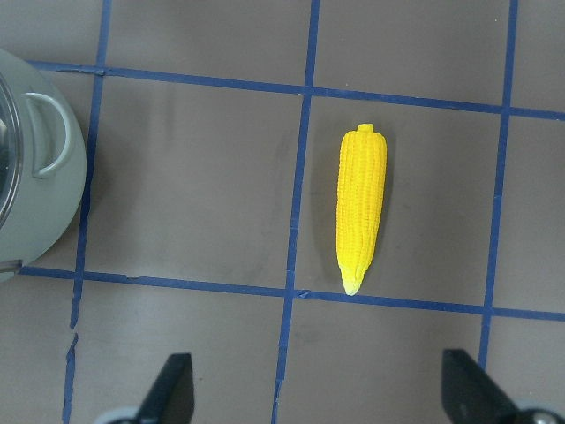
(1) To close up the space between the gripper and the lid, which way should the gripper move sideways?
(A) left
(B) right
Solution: (A) left
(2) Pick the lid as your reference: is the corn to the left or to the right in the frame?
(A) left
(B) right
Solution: (B) right
